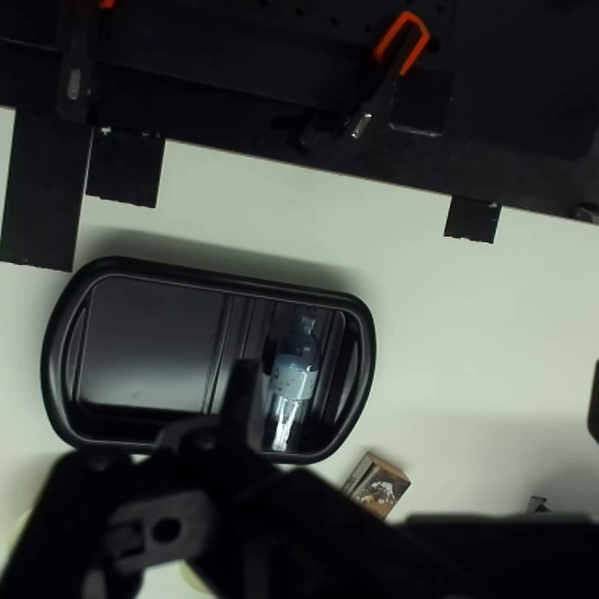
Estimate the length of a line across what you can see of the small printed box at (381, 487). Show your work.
Real size: about 4.8 cm
Endpoints: (354, 468), (399, 500)
Size in the image = sqrt((399 - 354)^2 + (500 - 468)^2) = 55 px
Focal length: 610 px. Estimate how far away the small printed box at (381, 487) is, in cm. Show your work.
Distance = focal length * real size / size in the image = 610 * 4.8 / 55 = 53.2 cm
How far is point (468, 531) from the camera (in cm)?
9.4
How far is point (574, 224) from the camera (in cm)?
55.0
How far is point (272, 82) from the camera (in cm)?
43.9
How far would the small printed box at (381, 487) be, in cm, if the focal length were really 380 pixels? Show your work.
Distance = focal length * real size / size in the image = 380 * 4.8 / 55 = 33.2 cm
